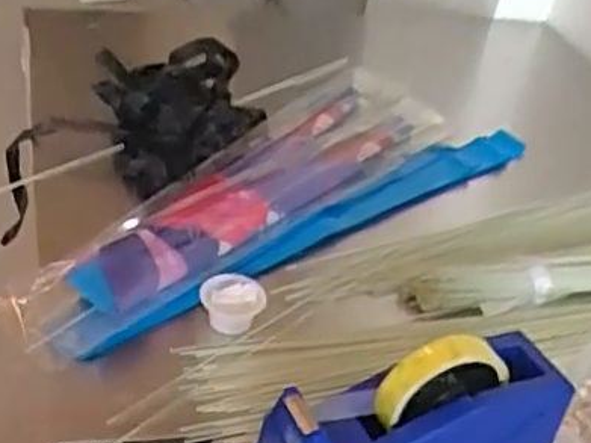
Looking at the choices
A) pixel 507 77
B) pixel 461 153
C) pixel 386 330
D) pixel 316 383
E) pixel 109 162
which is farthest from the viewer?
pixel 507 77

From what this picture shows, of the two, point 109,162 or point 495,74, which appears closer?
point 109,162

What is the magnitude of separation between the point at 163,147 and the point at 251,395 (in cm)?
36.9

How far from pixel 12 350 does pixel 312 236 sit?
23.43 inches

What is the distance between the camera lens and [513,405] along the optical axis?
1.868 feet

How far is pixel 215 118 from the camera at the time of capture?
0.937 m

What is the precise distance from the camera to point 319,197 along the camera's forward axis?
88.5cm

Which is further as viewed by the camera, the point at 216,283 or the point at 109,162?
the point at 109,162

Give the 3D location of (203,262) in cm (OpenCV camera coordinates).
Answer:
(-8.0, 3.6, 75.4)

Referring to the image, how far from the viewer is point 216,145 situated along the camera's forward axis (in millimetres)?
935

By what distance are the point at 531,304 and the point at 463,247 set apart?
10.3 cm

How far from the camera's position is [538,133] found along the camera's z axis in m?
1.419

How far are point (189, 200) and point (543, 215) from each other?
0.368 meters

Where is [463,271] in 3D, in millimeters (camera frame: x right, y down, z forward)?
(146, 45, 785)

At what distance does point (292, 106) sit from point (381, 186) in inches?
6.45

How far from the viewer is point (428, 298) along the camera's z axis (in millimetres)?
773

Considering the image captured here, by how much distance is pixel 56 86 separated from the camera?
1.312m

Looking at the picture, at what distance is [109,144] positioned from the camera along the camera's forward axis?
3.110ft

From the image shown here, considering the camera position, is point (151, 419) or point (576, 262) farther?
point (576, 262)

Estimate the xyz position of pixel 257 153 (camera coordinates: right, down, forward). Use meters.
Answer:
(-0.040, -0.068, 0.910)

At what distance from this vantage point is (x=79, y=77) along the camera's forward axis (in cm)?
131.1

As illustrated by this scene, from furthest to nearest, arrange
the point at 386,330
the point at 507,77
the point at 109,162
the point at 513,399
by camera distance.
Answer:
the point at 507,77, the point at 109,162, the point at 386,330, the point at 513,399

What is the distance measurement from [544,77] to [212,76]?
62.4 centimetres
